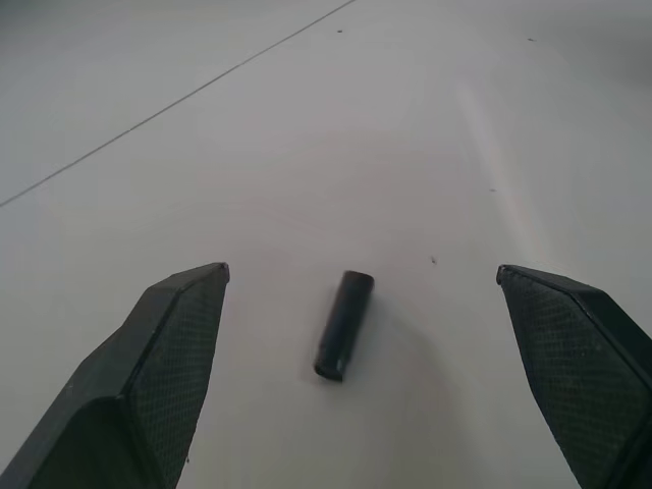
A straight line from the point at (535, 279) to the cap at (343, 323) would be five centimetres long.
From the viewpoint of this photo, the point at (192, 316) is eight centimetres away.
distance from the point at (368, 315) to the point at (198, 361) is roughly six centimetres
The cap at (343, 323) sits twelve centimetres from the camera.
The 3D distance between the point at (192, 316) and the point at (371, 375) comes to six centimetres.
